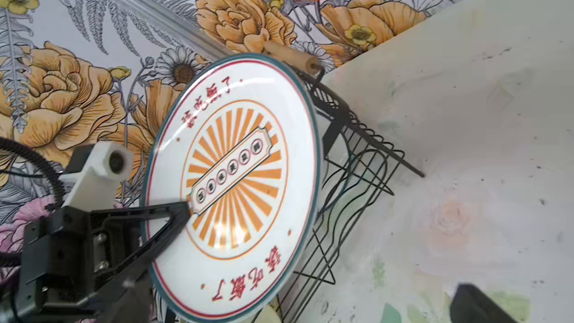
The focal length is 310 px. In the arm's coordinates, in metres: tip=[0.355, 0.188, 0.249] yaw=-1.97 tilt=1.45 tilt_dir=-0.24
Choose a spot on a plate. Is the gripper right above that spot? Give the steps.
Plate: pixel (238, 145)
Spot straight below the gripper: below the image
Error right in the image ≈ -0.074 m
Error up in the image ≈ 0.134 m
Image right, in the arm's axes = (cos(yaw), sin(yaw)) = (cos(-1.97), sin(-1.97)) = (-0.389, -0.921)
Image up, in the arm's axes = (-sin(yaw), cos(yaw)) = (0.921, -0.389)
Move = error right · image right + error up · image up = -0.074 · (-0.389, -0.921) + 0.134 · (0.921, -0.389) = (0.152, 0.016) m
Goal = tip + move = (0.355, 0.188) + (0.152, 0.016) = (0.507, 0.204) m
Length of the move = √(0.152² + 0.016²) = 0.153 m
Lined up (within 0.02 m)? 0.153 ≥ 0.02, so no
